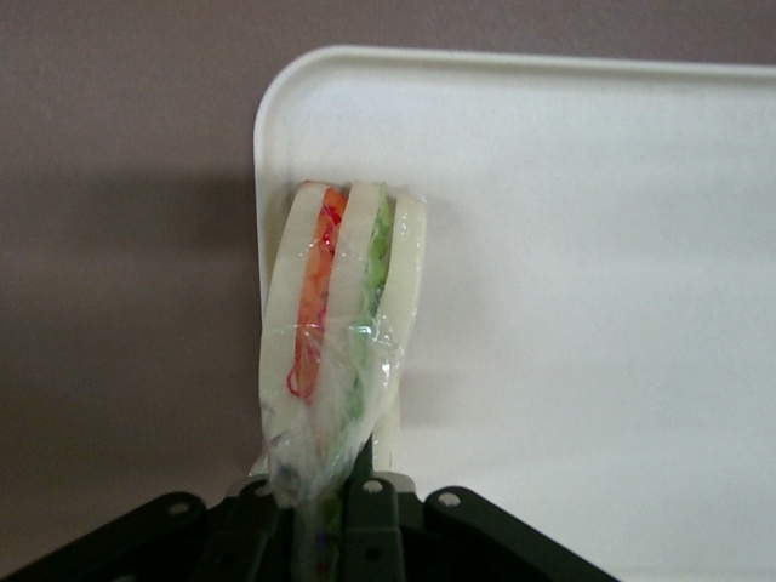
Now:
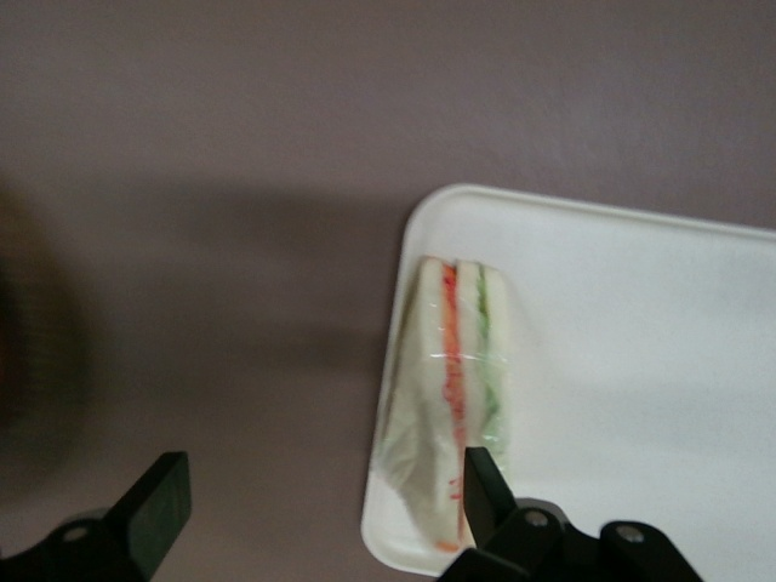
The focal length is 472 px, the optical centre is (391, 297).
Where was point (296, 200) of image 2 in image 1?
[82, 112]
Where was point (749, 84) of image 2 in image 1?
out of view
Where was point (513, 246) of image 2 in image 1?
[422, 141]
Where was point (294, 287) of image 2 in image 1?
[112, 250]
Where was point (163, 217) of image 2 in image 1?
out of view
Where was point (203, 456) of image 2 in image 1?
[41, 510]
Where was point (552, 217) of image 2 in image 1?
[472, 88]
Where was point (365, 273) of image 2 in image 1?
[213, 213]
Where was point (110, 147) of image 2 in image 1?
out of view
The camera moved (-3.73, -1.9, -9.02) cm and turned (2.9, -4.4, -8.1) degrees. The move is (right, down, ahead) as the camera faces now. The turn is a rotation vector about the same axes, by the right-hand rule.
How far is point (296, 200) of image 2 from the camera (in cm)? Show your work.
In image 1: (82, 112)
Lens distortion: small
Without the rotation = (82, 112) rotated by (-2.9, 4.4, 8.1) degrees = (162, 110)
Shift in x = 162 - 296 = -134 px
Pixels from centre = 162 - 391 = -229 px
Depth = (focal length * move right - pixels from centre * move ahead) / shift = (472 * (-3.73) - (-229) * (-9.02)) / (-134) = (-1760.56 - 2065.58) / (-134) = -3826.14 / (-134) = 28.6 cm
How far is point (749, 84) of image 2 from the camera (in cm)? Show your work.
In image 1: out of view, so can't triangulate
Depth ~ 24.5 cm
